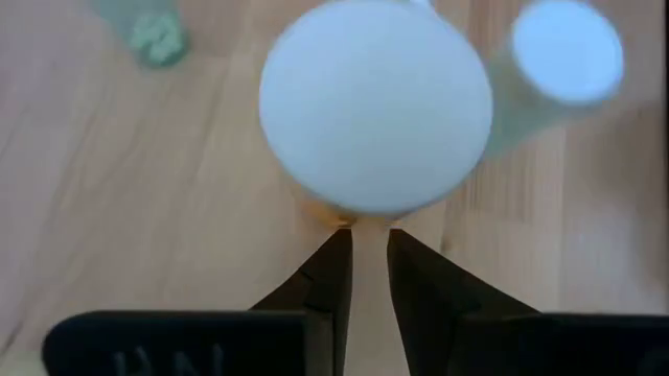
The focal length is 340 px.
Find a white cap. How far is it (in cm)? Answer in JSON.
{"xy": [566, 41], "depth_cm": 7.4}
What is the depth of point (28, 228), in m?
0.11
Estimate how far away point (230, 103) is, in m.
0.13
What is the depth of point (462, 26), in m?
0.14
